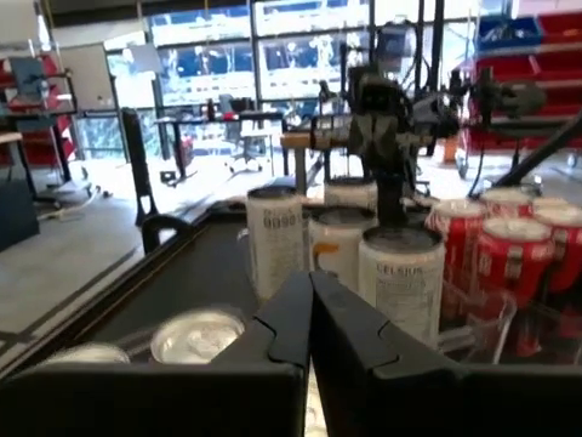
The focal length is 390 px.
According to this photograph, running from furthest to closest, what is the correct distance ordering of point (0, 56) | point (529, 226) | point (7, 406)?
point (0, 56)
point (529, 226)
point (7, 406)

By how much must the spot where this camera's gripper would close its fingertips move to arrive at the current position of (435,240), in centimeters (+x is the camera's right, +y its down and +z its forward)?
(10.8, -0.2, 20.2)

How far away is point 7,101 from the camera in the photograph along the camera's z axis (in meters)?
3.828

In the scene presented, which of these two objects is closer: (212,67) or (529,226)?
(529,226)

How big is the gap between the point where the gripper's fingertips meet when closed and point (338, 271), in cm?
24.7

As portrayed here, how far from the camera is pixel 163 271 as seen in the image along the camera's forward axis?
0.667m

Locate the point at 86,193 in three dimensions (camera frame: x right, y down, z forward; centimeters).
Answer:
(-238.5, -29.0, 444.9)

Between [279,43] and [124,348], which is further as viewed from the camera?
[279,43]

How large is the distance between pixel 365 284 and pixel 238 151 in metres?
4.048

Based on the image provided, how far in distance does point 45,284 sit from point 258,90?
2.828 metres

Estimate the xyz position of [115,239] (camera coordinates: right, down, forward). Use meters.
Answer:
(-1.488, 0.179, 3.252)

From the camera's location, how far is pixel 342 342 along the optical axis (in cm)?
7.0

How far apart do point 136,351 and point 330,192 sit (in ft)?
0.972

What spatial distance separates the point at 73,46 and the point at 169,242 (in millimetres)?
4175

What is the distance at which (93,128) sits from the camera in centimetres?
427.9

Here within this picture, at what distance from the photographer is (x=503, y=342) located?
0.374m

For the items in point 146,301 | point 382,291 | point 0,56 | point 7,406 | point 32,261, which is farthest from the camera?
point 0,56

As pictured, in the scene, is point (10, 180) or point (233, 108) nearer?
point (10, 180)

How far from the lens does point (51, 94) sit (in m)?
3.842

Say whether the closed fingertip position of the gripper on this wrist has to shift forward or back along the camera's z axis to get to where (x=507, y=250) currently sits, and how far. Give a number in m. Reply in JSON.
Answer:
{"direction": "forward", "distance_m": 0.281}

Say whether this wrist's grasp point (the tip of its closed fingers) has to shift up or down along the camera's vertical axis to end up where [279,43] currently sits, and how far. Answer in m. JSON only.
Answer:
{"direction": "up", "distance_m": 1.856}

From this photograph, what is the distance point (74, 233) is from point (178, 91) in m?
1.931

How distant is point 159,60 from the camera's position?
4.119 metres

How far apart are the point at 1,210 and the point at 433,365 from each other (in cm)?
393.3

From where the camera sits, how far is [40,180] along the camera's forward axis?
14.232ft

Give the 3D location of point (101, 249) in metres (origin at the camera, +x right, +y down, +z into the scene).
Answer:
(-1.522, 0.247, 3.063)

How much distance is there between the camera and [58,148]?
3.966m
